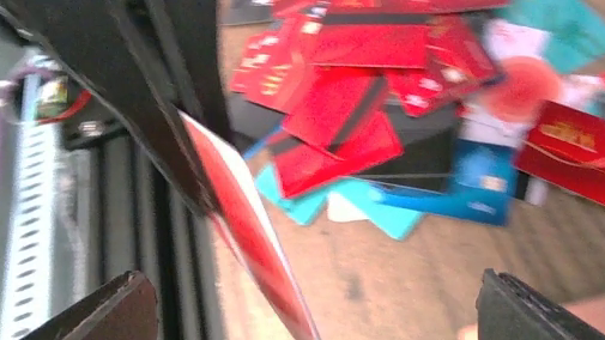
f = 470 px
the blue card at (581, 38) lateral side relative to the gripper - right
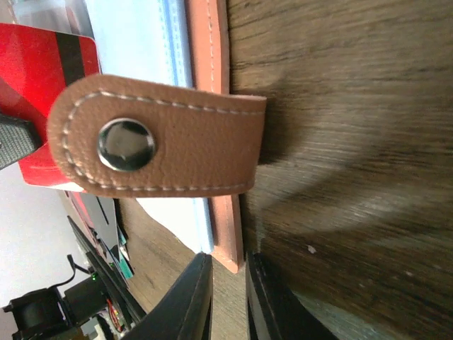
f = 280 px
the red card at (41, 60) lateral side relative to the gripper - left
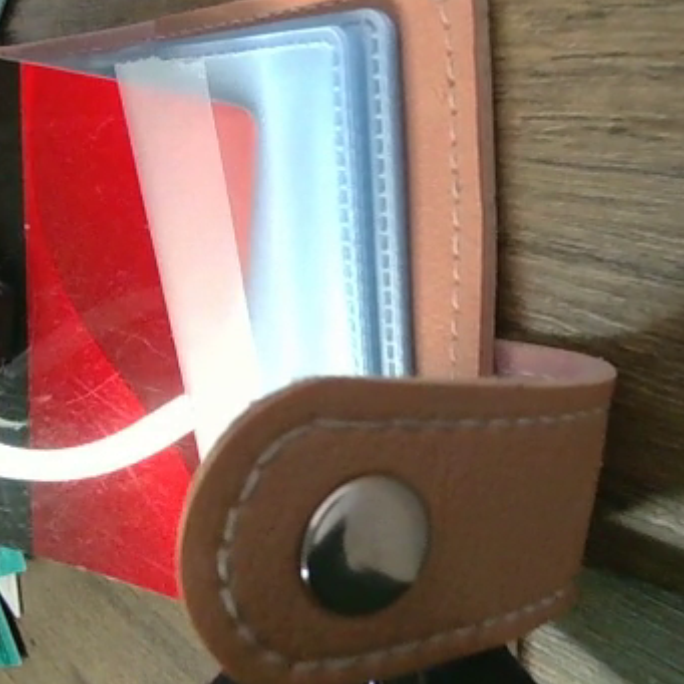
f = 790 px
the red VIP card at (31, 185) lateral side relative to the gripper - left
